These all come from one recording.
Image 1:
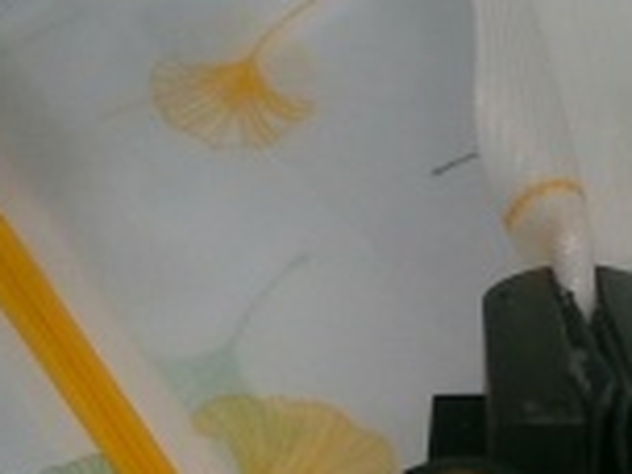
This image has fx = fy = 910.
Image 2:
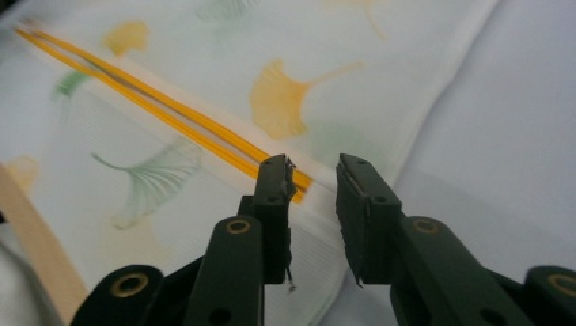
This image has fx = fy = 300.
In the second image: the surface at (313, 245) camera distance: 11.9 centimetres
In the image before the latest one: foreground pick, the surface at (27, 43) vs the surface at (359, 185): the surface at (359, 185)
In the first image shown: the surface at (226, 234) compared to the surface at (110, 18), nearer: the surface at (226, 234)
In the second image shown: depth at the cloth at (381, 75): 14.7 centimetres
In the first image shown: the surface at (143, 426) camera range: 21.4 centimetres
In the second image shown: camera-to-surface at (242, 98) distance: 16.8 centimetres
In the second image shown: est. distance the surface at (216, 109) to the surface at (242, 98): 1.6 centimetres
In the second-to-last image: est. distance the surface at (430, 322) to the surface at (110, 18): 15.6 centimetres
